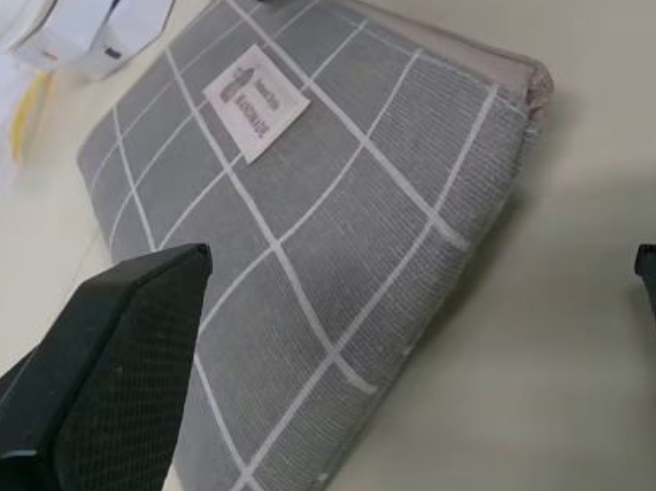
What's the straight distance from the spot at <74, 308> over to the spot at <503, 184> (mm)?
roughly 77 millimetres
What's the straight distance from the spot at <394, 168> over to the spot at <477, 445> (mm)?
roughly 58 millimetres
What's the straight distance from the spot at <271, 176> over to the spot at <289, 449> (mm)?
roughly 72 millimetres
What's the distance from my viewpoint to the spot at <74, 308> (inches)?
roughly 2.9 inches
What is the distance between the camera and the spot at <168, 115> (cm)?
roughly 23.2 centimetres
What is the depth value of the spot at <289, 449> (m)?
roughly 0.129 metres
